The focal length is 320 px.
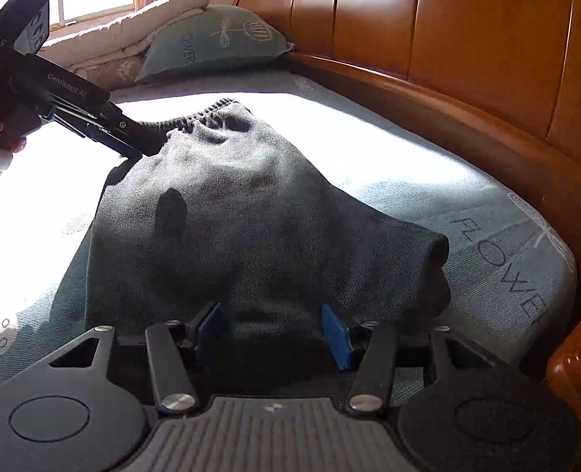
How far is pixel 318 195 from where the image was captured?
7.07 inches

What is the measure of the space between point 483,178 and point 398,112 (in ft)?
0.70

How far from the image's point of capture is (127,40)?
75.0 centimetres

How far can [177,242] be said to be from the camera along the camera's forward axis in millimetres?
161

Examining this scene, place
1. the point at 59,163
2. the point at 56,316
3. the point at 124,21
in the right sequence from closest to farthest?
1. the point at 56,316
2. the point at 59,163
3. the point at 124,21

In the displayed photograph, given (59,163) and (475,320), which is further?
(59,163)

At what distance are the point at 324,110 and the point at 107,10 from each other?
2496 mm

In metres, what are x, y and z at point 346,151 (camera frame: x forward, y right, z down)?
(0.294, 0.054, -0.081)

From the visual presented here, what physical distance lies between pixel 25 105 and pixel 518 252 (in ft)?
1.16

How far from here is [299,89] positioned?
22.59 inches

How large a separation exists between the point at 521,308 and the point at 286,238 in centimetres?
14.1

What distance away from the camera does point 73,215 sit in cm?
21.4

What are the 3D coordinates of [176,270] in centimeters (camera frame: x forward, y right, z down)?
(14.8, -5.6, 1.7)

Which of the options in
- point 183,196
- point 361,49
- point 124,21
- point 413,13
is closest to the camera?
point 183,196

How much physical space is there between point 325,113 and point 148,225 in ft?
1.06

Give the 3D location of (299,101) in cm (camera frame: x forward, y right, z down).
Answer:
(47.5, 1.6, -21.4)

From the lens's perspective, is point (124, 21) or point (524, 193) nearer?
point (524, 193)

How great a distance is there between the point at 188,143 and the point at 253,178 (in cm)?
9.3

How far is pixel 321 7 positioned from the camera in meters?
0.60

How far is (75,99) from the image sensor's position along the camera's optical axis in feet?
0.52

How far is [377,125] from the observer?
37.2 cm

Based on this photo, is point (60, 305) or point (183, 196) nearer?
point (60, 305)

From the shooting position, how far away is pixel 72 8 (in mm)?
1558
